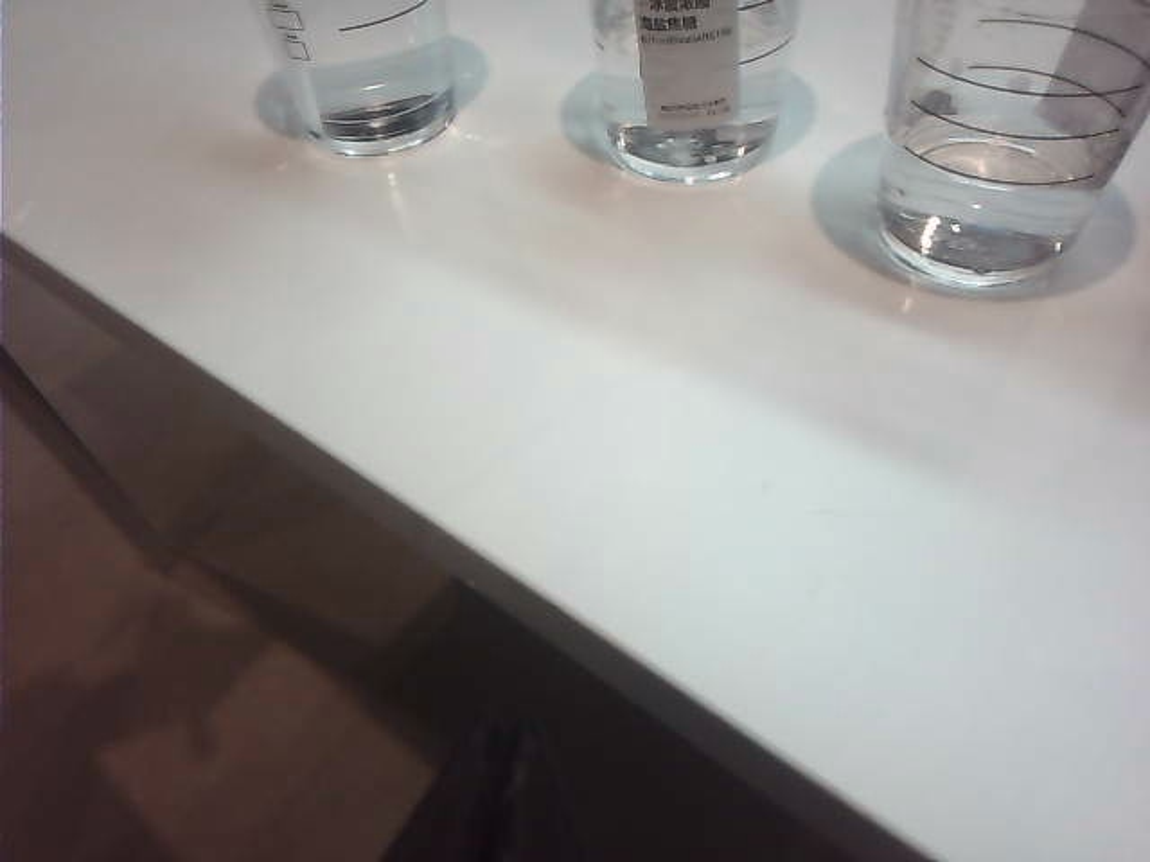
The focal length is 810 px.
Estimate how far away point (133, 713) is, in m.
0.998
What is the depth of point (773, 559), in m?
0.194
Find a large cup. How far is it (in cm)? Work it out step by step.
Position in the image: (365, 61)
Opposite edges: (288, 77), (451, 77)
Size in the image = 451 − 288 = 163 px
Real size ≈ 6.3 cm
Distance from the camera = focal length × real size / size in the image = 810 × 6.3 / 163 = 31.3 cm
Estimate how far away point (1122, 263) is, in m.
0.254
